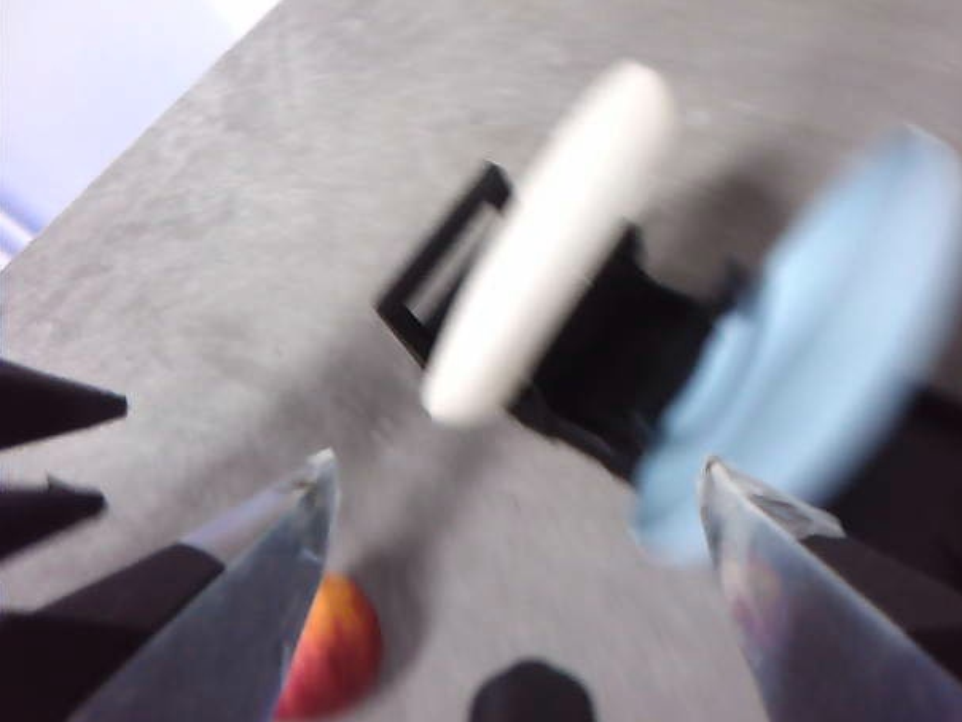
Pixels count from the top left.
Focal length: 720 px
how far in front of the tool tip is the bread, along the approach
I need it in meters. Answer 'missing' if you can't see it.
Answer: missing
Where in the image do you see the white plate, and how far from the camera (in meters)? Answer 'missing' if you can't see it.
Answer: (548, 238), 0.27 metres
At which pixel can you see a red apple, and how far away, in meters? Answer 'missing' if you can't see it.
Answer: (335, 652), 0.34 metres
